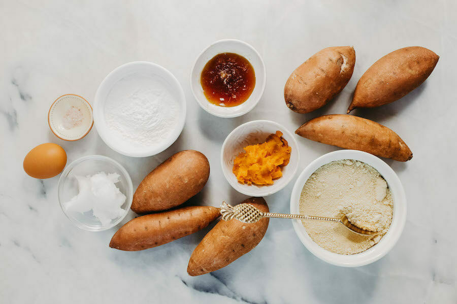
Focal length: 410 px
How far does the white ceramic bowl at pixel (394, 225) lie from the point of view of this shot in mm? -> 512 millimetres
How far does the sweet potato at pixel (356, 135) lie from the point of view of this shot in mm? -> 517 millimetres
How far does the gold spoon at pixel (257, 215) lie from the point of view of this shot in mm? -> 475 millimetres
